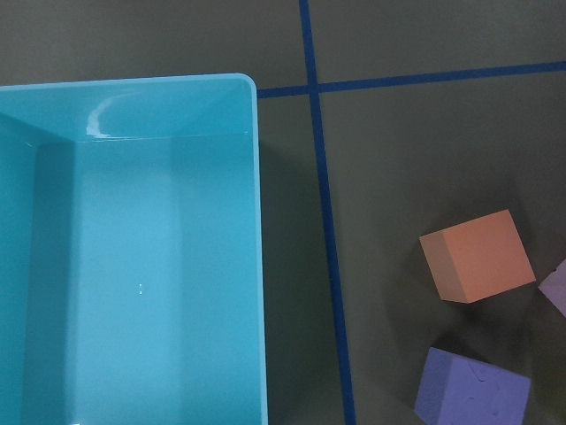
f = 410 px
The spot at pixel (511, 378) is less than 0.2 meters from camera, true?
no
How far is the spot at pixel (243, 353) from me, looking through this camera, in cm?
I'd say 38 centimeters.
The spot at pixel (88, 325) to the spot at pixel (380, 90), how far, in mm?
Roughly 368 millimeters in a straight line.
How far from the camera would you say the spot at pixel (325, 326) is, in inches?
The depth is 15 inches.
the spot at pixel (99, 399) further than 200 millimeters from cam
yes
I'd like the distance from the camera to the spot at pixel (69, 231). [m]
That's 0.40 meters.
